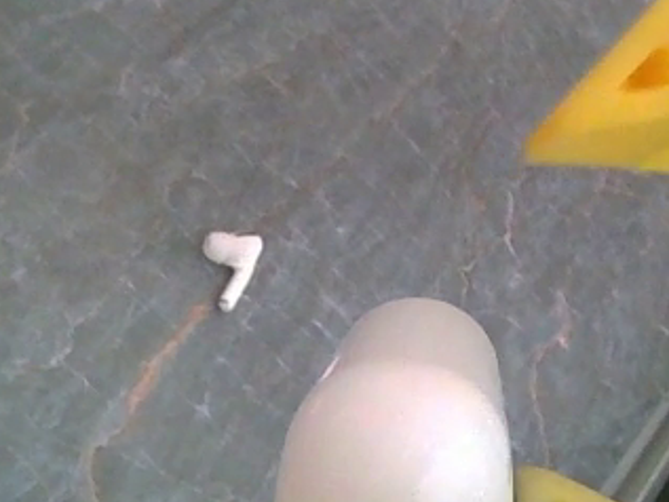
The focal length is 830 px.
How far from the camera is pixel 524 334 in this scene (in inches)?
17.51

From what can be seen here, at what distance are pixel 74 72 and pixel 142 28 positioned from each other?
41 millimetres

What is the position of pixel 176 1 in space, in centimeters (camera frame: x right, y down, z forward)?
(-6.8, -10.9, 36.1)

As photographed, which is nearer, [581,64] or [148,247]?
[148,247]

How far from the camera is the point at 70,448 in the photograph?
277mm

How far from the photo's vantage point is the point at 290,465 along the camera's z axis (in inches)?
2.79

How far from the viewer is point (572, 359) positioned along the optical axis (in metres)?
0.47

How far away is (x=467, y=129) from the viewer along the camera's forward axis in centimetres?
46.7

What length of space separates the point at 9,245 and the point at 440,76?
0.27 metres

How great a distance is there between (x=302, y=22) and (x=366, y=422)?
1.192 feet

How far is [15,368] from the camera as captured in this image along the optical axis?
0.897 ft

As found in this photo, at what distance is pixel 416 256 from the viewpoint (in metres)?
0.41

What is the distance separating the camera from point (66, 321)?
289 mm

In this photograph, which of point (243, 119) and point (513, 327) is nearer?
point (243, 119)

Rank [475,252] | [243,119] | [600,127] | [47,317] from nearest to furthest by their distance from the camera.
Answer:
[600,127]
[47,317]
[243,119]
[475,252]

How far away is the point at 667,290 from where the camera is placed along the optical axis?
1.833ft

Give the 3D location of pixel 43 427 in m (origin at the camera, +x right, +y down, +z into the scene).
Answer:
(-0.094, 0.057, 0.273)

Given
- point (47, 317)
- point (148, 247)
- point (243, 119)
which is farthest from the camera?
point (243, 119)

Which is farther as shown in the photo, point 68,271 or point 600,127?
point 68,271

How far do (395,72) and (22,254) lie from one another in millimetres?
230

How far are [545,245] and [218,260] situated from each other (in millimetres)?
227

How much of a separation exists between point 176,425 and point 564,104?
0.772ft

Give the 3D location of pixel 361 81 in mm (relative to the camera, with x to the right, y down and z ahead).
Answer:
(14, -87, 423)
